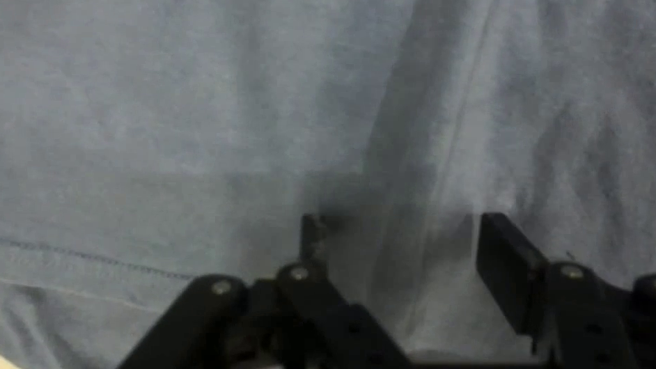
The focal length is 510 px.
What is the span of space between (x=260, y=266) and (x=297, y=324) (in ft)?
0.257

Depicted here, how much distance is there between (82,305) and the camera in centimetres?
20.1

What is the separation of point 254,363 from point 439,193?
0.084 m

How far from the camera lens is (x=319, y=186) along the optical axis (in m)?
0.179

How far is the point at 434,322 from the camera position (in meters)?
0.189

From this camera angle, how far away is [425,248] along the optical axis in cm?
17.7

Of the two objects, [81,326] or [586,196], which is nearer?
[586,196]

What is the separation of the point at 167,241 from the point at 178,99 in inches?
2.09

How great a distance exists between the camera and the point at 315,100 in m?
0.173

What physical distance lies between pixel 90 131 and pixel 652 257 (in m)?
0.196

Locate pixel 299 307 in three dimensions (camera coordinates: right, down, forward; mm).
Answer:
(-6, 27, 110)

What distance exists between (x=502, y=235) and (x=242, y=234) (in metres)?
0.088

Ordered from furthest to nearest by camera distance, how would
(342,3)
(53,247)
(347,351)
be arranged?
(53,247)
(342,3)
(347,351)

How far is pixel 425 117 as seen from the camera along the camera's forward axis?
0.168 metres

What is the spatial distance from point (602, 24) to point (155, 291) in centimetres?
18.0

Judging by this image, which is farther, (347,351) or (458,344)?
(458,344)

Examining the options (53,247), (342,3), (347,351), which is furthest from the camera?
(53,247)

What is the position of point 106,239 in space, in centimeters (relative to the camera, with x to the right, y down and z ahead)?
(-8.3, 2.1, 18.9)

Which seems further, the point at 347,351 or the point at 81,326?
the point at 81,326

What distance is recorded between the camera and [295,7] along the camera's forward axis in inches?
6.54

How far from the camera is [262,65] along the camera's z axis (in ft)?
0.556

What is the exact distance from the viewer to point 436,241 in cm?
17.6

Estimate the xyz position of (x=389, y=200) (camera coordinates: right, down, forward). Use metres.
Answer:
(0.021, 0.006, 0.177)
